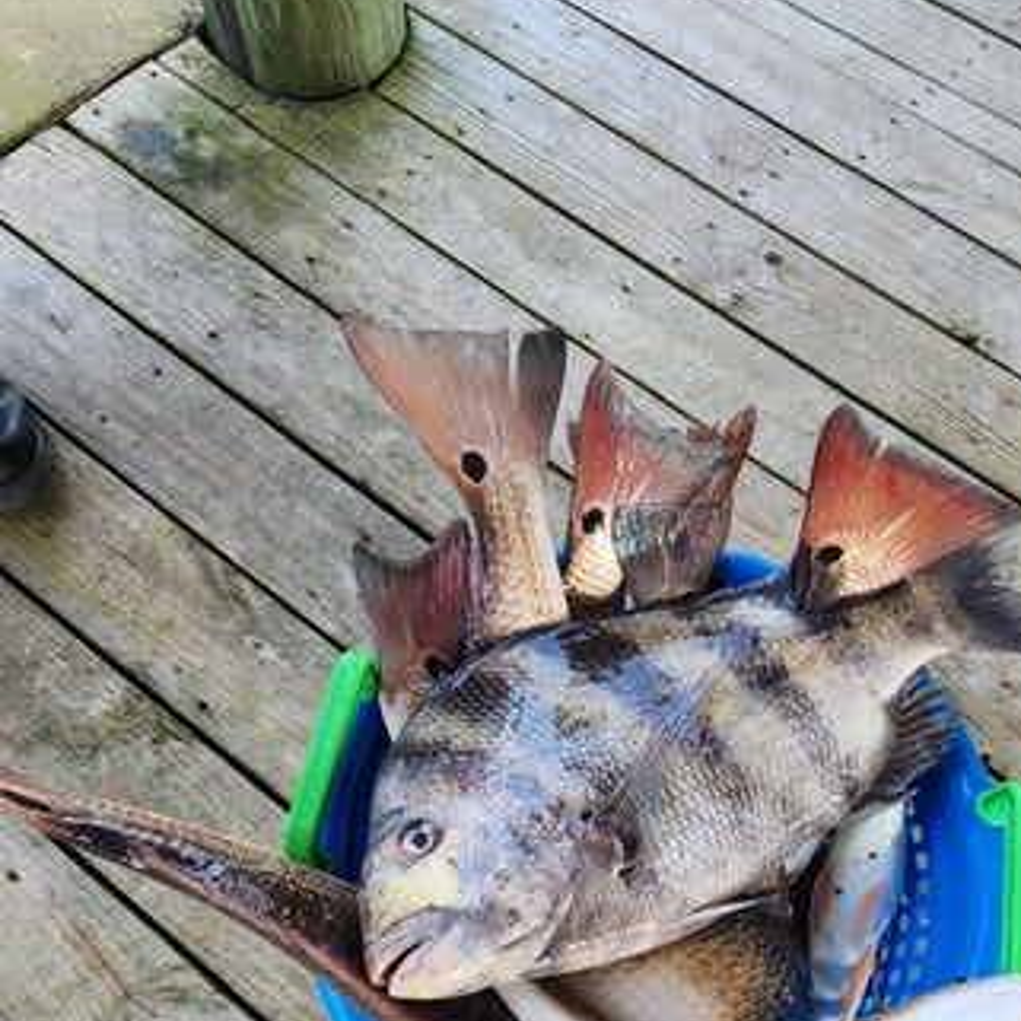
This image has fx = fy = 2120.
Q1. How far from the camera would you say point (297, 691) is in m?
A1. about 1.66 metres

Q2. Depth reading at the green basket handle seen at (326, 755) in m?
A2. about 1.32 metres

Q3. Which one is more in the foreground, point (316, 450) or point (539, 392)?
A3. point (539, 392)

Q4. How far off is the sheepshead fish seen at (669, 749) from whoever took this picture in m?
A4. about 1.27 metres

